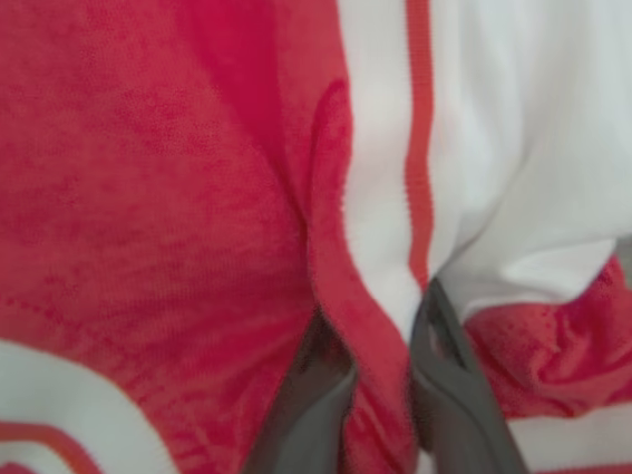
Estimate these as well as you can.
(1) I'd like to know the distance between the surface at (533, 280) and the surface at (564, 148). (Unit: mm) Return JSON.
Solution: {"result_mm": 22}
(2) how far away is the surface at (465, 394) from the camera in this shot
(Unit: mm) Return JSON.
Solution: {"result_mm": 73}
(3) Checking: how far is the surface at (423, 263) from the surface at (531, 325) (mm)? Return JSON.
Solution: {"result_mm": 21}
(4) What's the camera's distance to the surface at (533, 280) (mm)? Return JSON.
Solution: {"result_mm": 89}
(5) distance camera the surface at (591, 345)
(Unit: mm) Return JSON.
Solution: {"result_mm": 91}
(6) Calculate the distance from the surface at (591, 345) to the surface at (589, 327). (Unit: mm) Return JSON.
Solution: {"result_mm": 3}
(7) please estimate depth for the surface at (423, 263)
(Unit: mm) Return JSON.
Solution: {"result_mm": 89}
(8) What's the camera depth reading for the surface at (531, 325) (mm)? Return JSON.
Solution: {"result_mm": 89}
